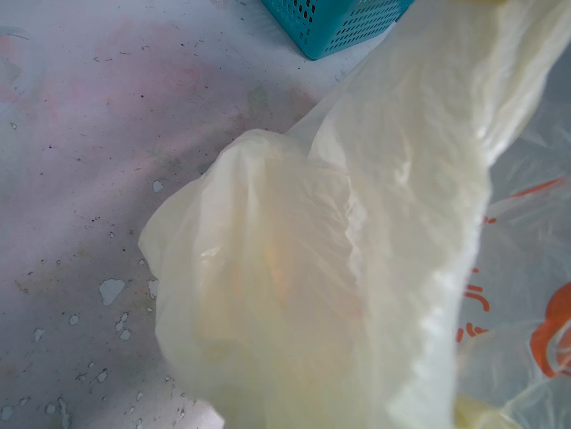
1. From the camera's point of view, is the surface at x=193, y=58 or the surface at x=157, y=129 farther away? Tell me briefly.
Looks like the surface at x=193, y=58.
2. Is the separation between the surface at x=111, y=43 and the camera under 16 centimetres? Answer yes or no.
No.
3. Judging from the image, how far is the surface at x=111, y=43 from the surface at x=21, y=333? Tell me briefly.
approx 28.8 centimetres
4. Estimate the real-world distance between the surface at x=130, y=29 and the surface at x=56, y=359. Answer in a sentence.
It's about 33.4 centimetres.
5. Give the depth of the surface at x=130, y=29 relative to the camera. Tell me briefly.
Roughly 29.4 centimetres from the viewpoint.
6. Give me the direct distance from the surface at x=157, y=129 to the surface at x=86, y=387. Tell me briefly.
Around 22.8 centimetres.
